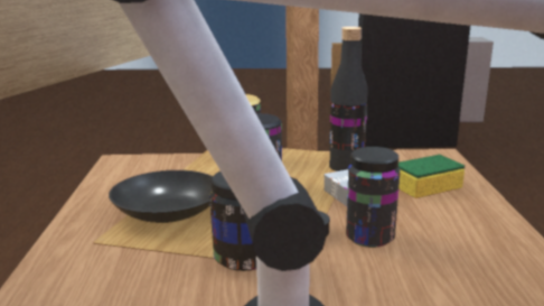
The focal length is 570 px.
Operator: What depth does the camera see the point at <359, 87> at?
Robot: 91.7 cm.
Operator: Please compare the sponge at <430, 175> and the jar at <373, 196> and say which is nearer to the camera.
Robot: The jar.
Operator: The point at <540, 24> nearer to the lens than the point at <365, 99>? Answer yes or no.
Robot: Yes.
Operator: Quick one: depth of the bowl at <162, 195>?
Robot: 86.2 cm.
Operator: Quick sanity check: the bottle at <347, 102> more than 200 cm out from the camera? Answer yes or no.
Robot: No.
